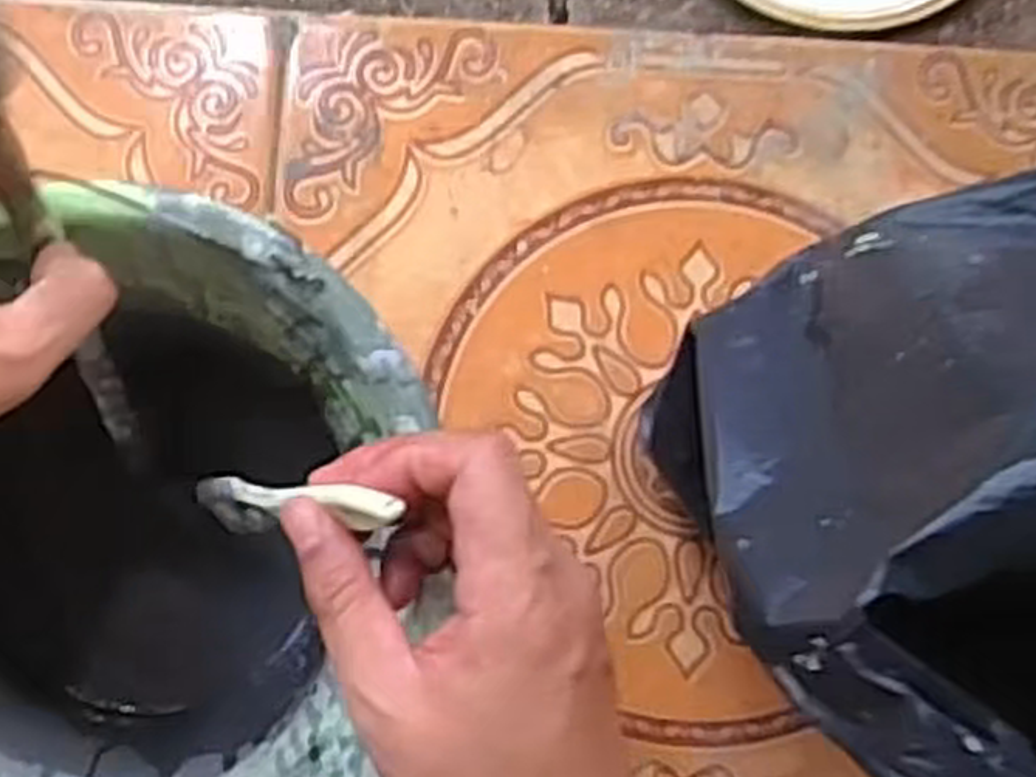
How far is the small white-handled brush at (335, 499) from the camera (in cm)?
39.5
